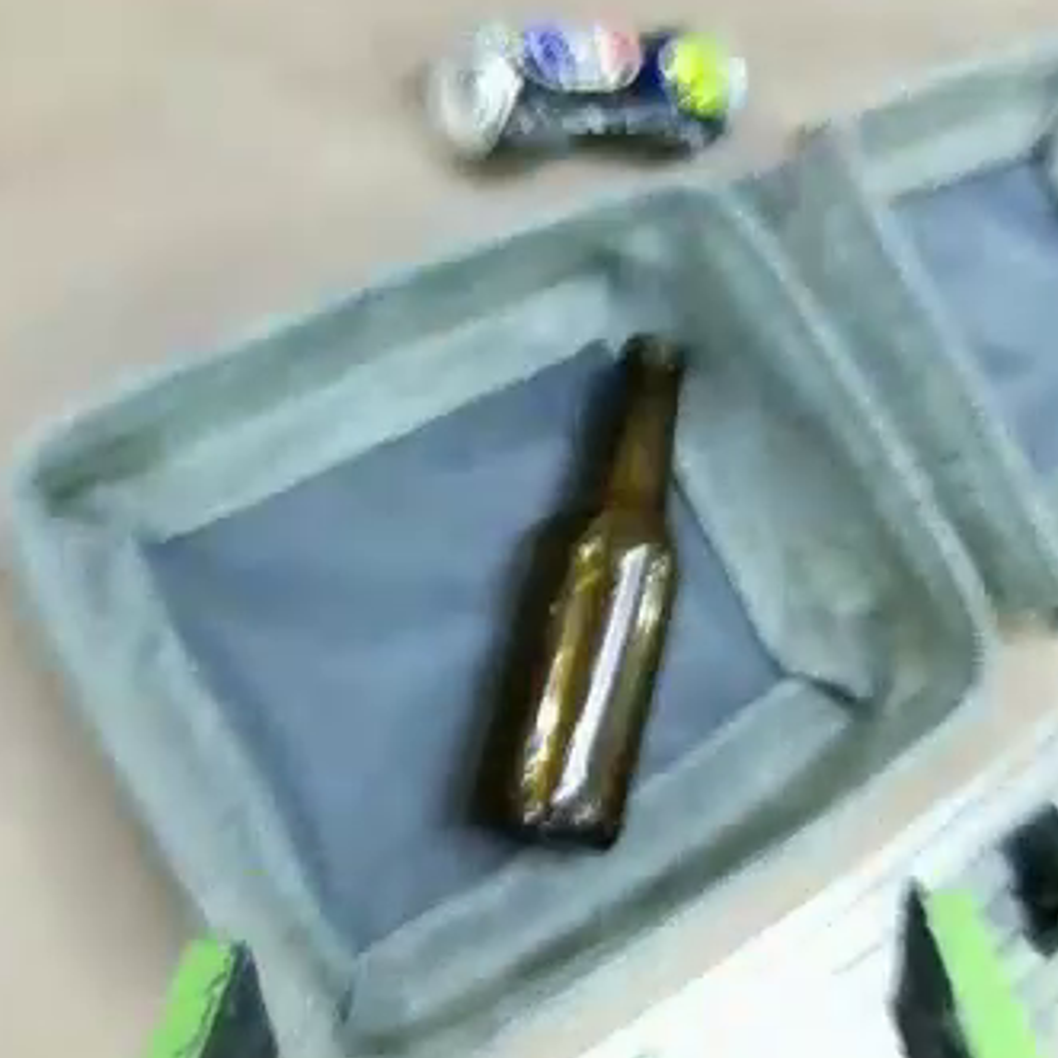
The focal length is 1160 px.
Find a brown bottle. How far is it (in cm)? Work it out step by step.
Pixel: (586, 660)
Edge pixels: (541, 576), (669, 606)
Apparent size = √((669 − 541)² + (606 − 576)²) = 131 px
Actual size ≈ 4.5 cm
Depth = focal length × actual size ÷ apparent size = 1160 × 4.5 ÷ 131 = 39.8 cm
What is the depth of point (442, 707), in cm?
41.2
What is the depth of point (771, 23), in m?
0.52
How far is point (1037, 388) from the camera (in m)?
0.51
